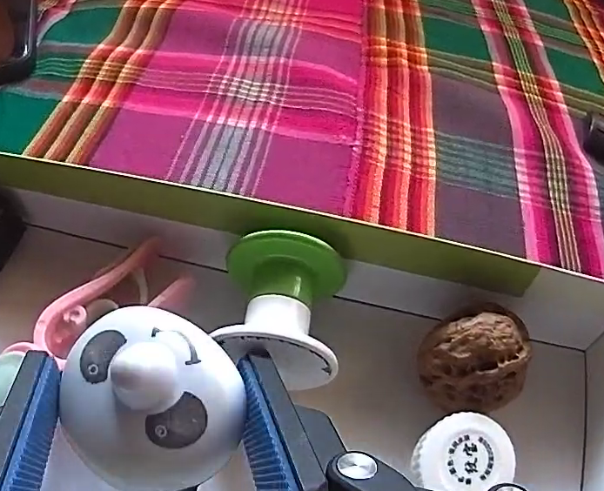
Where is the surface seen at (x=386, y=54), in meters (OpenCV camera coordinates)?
(0.044, -0.089, 0.244)

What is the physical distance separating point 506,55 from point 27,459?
275mm

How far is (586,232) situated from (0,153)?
0.212 m

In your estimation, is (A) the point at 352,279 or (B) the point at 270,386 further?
(A) the point at 352,279

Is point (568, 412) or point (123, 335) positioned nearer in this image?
point (123, 335)

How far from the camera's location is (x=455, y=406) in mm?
133

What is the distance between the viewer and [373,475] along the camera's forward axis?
0.270 feet

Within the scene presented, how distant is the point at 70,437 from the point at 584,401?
148mm

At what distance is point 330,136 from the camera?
0.205 meters

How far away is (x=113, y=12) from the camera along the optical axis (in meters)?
0.251

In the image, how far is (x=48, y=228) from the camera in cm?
16.5

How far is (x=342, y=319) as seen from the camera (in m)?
0.157

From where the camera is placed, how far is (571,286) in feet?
0.446

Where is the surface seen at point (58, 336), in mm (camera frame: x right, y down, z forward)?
(-63, 25, 129)

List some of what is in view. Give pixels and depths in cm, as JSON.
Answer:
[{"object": "white cap", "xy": [464, 453], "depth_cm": 11.9}, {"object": "green-and-white spool", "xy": [285, 292], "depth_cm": 13.3}, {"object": "walnut", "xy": [477, 357], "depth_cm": 12.7}, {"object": "white panda-faced egg toy", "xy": [151, 413], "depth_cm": 10.1}]

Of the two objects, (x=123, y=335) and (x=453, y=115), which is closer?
(x=123, y=335)

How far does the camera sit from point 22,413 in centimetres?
8.5

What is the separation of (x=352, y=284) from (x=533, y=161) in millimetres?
110
